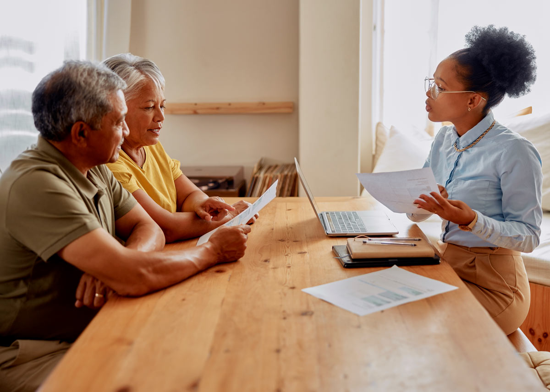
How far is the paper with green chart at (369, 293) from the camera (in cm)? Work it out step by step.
Edge pixels: (302, 289), (456, 287)
Real size across the view ≈ 36.1 cm
Apparent size = sqrt((456 - 302)^2 + (289 - 287)^2) = 154 px
Focal length ≈ 470 px
Depth = focal length * real size / apparent size = 470 * 36.1 / 154 = 110.2 cm
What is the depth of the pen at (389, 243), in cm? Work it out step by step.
Edge pixels: (362, 241), (416, 244)
Real size across the view ≈ 15.6 cm
Apparent size = sqrt((416 - 362)^2 + (244 - 241)^2) = 54 px
Depth = focal length * real size / apparent size = 470 * 15.6 / 54 = 135.8 cm
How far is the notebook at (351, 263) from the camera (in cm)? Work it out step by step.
Edge pixels: (334, 256), (439, 256)
Real size across the view ≈ 28.7 cm
Apparent size = 439 - 334 = 105 px
Depth = focal length * real size / apparent size = 470 * 28.7 / 105 = 128.5 cm
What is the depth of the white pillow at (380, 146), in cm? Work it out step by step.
Edge pixels: (377, 122), (374, 167)
Real size across the view ≈ 34.5 cm
Apparent size = sqrt((377 - 374)^2 + (167 - 122)^2) = 45 px
Depth = focal length * real size / apparent size = 470 * 34.5 / 45 = 360.3 cm
